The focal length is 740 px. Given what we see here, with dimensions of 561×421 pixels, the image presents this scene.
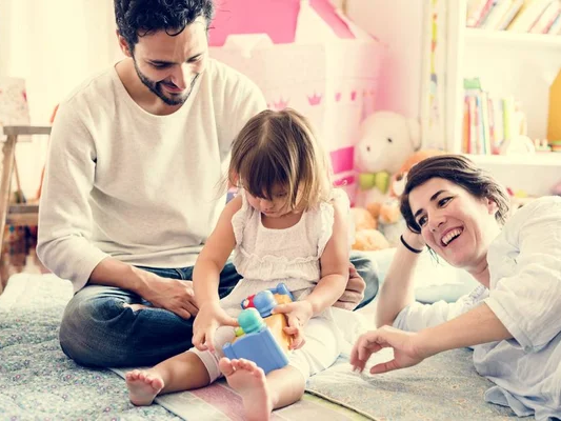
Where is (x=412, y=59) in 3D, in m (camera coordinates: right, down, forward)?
(0.53, -0.61, 3.00)

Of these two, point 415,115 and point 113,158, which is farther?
point 415,115

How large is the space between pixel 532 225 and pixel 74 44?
7.70 ft

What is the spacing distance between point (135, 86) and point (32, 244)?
1.91 m

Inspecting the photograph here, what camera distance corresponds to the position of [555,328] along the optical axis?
1.14 metres

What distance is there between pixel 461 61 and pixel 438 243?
1.59 meters

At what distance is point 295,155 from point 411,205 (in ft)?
0.86

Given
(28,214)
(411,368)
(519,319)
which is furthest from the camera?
(28,214)

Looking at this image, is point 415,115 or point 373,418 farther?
point 415,115

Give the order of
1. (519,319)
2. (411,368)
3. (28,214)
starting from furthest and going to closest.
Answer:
(28,214)
(411,368)
(519,319)

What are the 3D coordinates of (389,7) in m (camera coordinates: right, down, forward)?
(0.46, -0.85, 3.12)

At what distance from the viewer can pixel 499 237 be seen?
131cm

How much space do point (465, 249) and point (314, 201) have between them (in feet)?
0.96

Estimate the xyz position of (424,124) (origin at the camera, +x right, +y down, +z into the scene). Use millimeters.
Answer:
(565, -336, 2913)

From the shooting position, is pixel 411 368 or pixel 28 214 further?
pixel 28 214

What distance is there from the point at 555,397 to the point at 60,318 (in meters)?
1.20

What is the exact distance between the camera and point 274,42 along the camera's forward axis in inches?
112

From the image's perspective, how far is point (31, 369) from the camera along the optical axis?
141cm

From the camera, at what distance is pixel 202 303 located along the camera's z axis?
1294 mm

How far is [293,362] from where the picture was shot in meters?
1.26

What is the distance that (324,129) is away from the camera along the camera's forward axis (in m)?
2.85

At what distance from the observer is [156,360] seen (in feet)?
4.70

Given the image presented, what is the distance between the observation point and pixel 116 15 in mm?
1533
